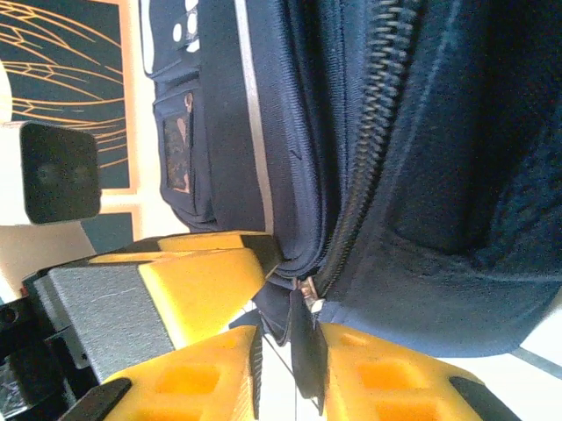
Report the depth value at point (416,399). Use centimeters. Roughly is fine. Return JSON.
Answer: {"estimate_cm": 6}
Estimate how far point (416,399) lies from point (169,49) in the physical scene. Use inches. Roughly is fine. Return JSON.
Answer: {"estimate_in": 13}
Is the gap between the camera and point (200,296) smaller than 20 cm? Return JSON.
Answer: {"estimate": true}
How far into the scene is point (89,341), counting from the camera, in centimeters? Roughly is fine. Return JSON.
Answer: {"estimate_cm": 11}
